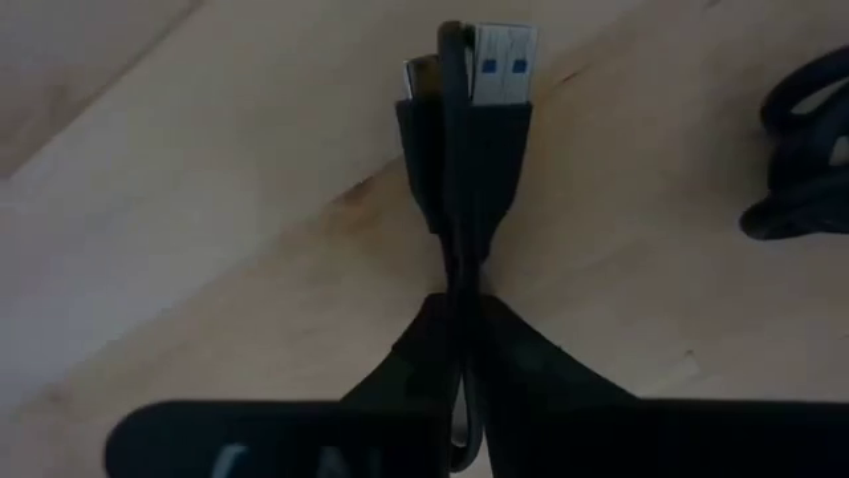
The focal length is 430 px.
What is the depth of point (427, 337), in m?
0.078
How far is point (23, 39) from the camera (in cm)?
10.1
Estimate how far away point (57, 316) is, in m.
0.136
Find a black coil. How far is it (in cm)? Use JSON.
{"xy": [803, 210], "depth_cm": 9.4}
